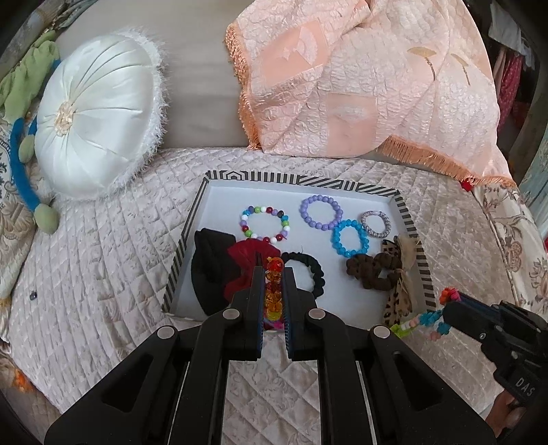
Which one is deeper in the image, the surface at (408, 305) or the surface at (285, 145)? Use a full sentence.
Comparing how far the surface at (285, 145) and the surface at (408, 305) are from the camera, the farther is the surface at (285, 145).

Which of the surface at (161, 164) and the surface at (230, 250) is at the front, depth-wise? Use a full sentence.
Comparing the surface at (161, 164) with the surface at (230, 250), the nearer to the camera is the surface at (230, 250).

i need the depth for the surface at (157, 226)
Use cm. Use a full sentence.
The camera depth at the surface at (157, 226) is 29.9 cm.

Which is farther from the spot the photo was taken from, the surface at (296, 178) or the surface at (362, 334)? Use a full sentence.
From the camera's viewpoint, the farther of the surface at (296, 178) and the surface at (362, 334) is the surface at (296, 178).

